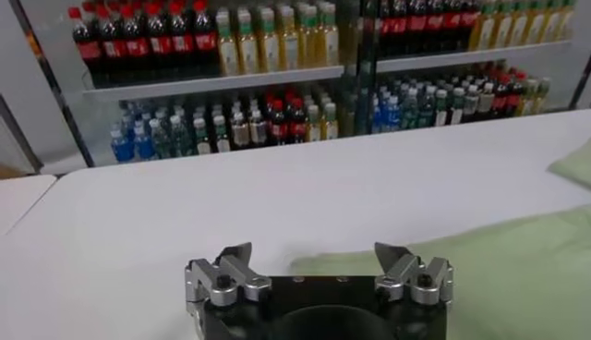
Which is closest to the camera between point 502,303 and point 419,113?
point 502,303

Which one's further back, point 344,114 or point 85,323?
point 344,114

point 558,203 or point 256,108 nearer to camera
point 558,203

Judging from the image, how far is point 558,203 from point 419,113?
1.024 m

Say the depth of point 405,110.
1.248 m

